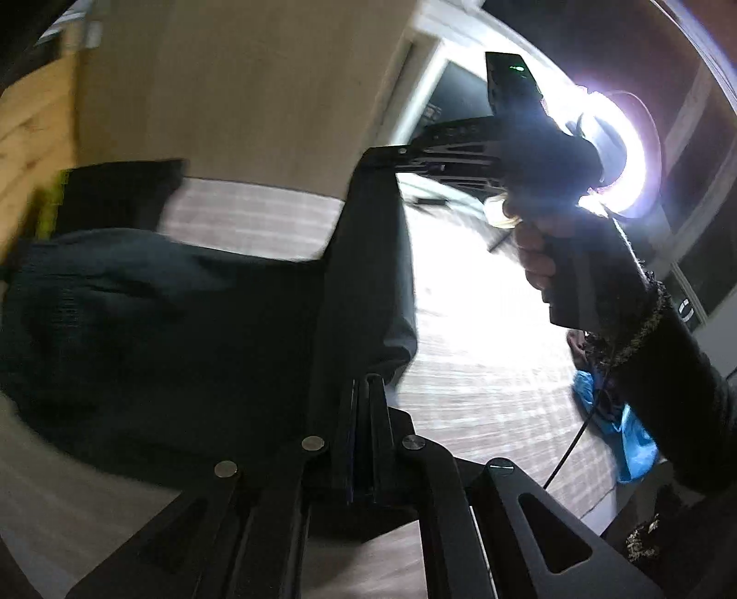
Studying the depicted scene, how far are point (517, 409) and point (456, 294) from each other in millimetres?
218

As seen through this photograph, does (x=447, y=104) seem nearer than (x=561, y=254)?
No

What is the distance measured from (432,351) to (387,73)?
424 mm

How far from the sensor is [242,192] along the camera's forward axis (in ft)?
1.42

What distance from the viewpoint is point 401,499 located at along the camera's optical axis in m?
0.07

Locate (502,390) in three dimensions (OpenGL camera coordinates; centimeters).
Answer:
(20.6, -11.7, -38.0)

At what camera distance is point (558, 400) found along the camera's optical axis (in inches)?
16.29

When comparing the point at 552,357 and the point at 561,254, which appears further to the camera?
the point at 552,357

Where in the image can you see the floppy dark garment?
(184, 322)

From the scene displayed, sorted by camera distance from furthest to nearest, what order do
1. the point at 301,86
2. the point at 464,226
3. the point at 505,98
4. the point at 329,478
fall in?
the point at 464,226 > the point at 301,86 > the point at 505,98 > the point at 329,478

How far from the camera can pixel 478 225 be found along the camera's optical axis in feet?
2.25

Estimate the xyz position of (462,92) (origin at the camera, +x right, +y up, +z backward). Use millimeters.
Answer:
(192, 431, -410)

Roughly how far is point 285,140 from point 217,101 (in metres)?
0.14

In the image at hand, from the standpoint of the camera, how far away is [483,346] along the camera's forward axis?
0.42 metres

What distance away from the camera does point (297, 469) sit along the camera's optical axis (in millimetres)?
69

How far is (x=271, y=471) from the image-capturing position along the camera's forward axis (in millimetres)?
68

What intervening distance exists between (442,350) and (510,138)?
0.30 metres

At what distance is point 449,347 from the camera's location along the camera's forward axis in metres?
0.39
